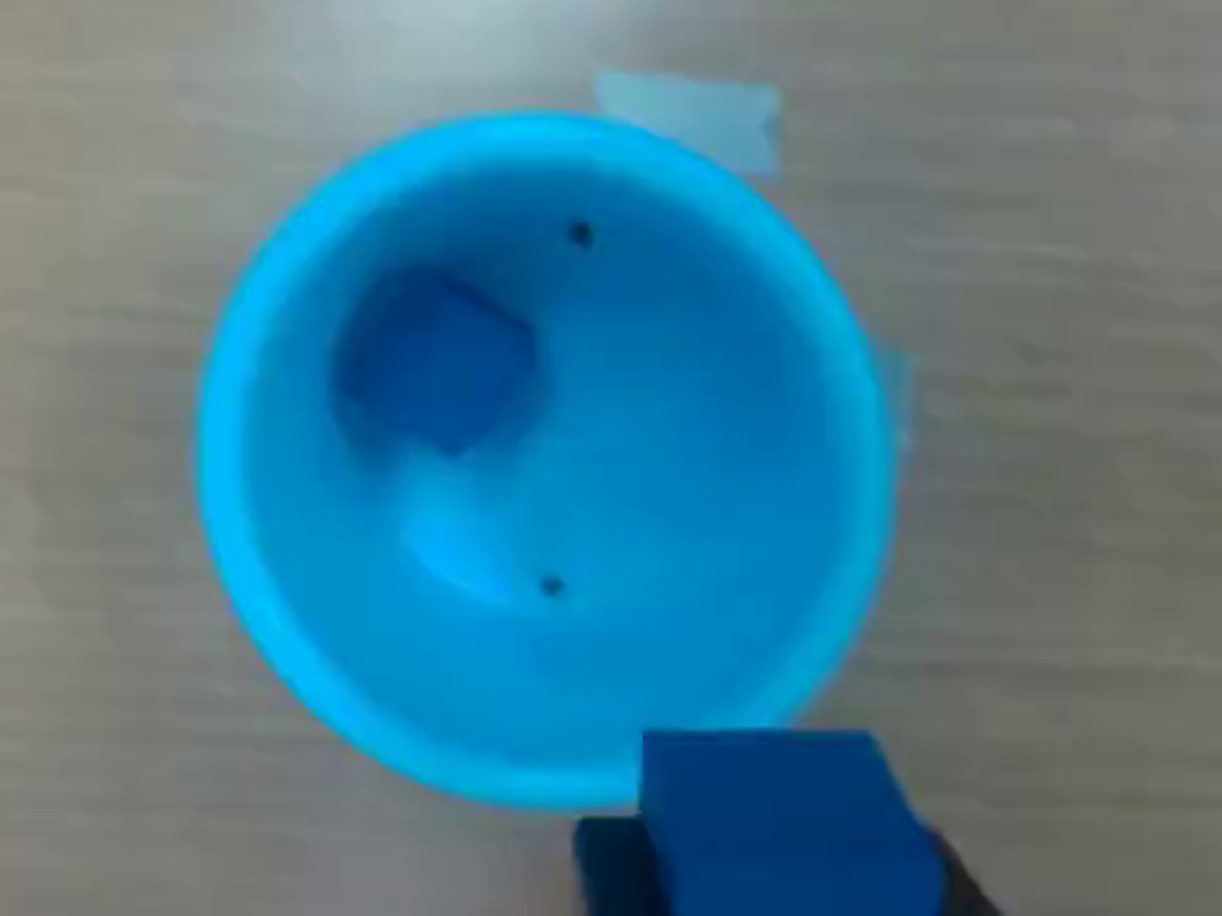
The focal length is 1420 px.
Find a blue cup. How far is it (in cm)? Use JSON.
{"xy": [545, 456], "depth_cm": 27.4}
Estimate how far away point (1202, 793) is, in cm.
26.9
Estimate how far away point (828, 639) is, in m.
0.202
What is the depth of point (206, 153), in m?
0.281
